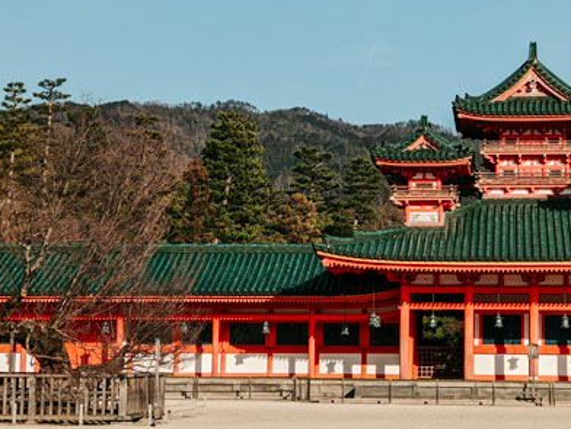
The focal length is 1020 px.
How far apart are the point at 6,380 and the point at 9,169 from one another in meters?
50.8

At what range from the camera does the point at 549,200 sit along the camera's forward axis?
126 feet

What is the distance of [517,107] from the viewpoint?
1545 inches

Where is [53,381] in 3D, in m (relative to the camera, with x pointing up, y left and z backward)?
(-3.92, 5.46, -24.54)

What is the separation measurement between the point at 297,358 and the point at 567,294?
10.4m

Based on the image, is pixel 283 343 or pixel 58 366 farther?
pixel 283 343

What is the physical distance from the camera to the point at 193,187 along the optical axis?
68.5 meters

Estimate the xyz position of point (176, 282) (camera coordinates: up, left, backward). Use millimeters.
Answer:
(-2449, 3924, -37397)

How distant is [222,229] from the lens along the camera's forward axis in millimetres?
67859

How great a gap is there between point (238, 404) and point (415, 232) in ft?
32.3

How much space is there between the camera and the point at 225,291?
38.2 metres

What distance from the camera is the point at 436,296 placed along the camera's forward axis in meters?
36.0

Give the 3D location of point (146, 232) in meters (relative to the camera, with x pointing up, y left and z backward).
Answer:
(-0.69, 5.35, -39.72)

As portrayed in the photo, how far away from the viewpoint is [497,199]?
38.9 m

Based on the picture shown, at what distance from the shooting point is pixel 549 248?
1357 inches

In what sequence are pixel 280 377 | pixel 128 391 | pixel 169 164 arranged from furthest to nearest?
pixel 169 164 > pixel 280 377 > pixel 128 391

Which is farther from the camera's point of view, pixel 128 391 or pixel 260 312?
pixel 260 312

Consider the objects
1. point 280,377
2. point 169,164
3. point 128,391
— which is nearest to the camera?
point 128,391

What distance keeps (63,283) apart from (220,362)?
6543mm

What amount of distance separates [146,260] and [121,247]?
15.7 feet

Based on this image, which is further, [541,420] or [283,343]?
[283,343]

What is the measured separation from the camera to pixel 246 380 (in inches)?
1358

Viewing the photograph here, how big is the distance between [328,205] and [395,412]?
51.5 meters
